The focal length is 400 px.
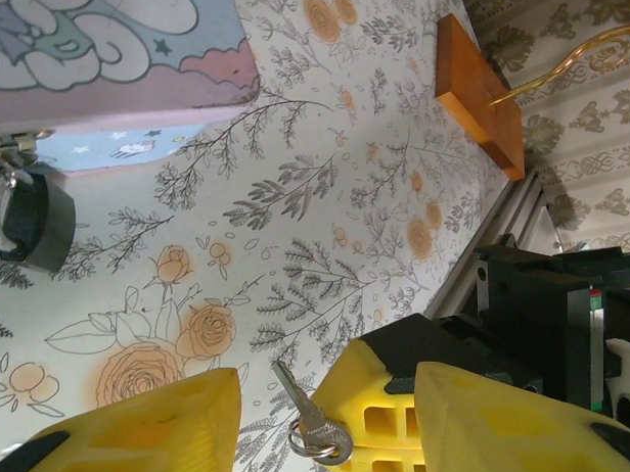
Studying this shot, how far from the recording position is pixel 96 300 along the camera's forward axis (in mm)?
171

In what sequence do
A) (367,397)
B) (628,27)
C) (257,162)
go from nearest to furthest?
(367,397) → (257,162) → (628,27)

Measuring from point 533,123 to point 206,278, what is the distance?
61.3 centimetres

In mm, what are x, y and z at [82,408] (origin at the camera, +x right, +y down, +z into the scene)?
(-94, 70, 160)

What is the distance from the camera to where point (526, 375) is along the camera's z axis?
0.411 ft

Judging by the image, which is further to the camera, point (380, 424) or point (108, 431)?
point (380, 424)

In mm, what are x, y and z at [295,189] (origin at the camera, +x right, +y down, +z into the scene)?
(-13, -31, 264)

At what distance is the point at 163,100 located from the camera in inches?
5.02

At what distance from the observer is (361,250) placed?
0.301 m

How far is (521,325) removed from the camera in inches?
5.37

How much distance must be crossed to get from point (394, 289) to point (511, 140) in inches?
13.59

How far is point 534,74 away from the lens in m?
0.590

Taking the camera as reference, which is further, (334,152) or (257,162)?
(334,152)

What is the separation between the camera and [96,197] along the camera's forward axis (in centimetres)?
17.8

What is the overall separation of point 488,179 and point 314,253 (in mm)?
335

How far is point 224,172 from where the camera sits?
22.8 cm

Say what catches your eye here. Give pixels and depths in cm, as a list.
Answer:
- orange wooden block [480, 91]: 48.5 cm
- pale-blue cartoon tin [114, 65]: 11.9 cm
- key [315, 428]: 13.0 cm
